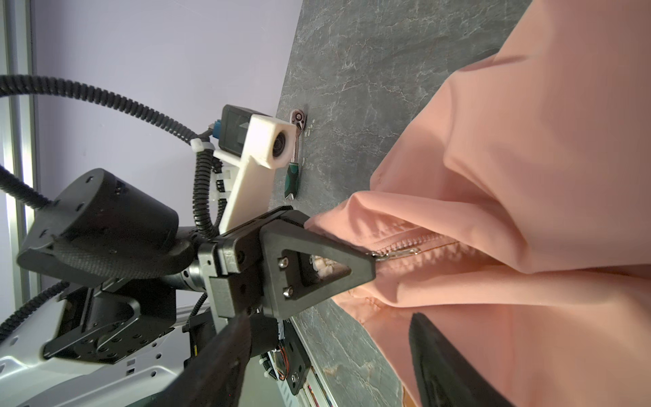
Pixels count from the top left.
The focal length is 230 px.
Q1. how much to nudge the hand left or right for the zipper located at (413, 244)
Give it in inches.
A1. Something like 2.2 inches to the right.

Q2. how far in front of the tool tip is the zipper located at (413, 244), along the approach
Give it in inches.
A2. Close to 2.2 inches.

